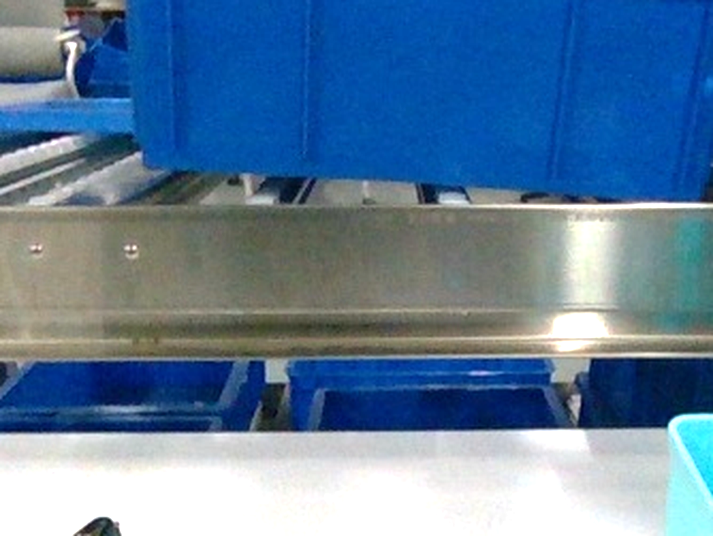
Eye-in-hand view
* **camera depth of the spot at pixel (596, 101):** 651 mm
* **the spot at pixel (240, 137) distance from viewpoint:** 684 mm
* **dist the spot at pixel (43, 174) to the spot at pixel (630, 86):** 686 mm
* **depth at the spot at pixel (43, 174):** 1030 mm
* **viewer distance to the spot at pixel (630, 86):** 645 mm
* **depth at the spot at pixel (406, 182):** 697 mm
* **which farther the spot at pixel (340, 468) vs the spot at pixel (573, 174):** the spot at pixel (573, 174)
